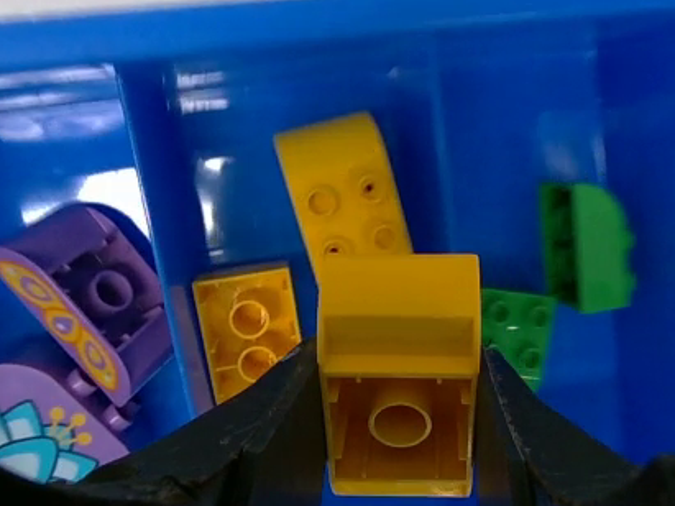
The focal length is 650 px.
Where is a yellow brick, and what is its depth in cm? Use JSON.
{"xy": [334, 161], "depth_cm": 19.5}
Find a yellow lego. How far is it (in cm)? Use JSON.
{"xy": [399, 317], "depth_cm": 13.1}
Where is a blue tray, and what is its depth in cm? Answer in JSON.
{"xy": [665, 87], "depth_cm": 20.9}
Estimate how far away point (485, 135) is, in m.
0.243
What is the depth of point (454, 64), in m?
0.233
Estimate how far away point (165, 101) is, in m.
0.204
